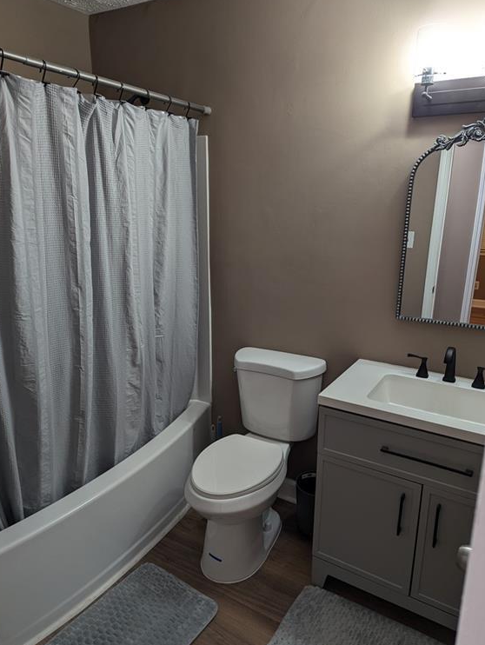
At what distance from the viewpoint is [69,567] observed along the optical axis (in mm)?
1774

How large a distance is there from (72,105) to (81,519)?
1.55 meters

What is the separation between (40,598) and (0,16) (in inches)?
98.3

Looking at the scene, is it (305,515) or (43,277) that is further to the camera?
(305,515)

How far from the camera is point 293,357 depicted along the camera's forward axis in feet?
7.50

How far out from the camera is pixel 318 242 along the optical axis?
217 cm

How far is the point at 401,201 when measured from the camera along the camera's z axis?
76.2 inches

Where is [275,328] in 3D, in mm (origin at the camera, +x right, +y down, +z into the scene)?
(172, 29, 2372)

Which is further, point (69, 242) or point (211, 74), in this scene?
point (211, 74)

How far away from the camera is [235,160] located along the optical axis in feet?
7.55

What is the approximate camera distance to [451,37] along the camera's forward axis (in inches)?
67.3

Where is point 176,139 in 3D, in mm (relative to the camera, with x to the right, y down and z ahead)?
(-315, -866, 2188)

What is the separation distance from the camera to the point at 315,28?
6.45ft

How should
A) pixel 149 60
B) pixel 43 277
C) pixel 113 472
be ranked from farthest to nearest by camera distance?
pixel 149 60 > pixel 113 472 > pixel 43 277

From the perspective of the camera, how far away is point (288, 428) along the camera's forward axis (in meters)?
2.22

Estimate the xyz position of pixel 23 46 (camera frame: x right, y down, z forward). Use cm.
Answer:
(-107, -135, 226)

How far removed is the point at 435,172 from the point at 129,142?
1.26 meters

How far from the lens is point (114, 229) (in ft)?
6.26

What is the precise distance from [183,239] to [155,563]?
153 cm

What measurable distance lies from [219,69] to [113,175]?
2.77 feet

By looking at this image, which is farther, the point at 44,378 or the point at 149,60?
the point at 149,60

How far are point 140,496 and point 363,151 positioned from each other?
1812 millimetres

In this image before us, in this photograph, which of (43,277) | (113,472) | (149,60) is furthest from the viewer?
(149,60)
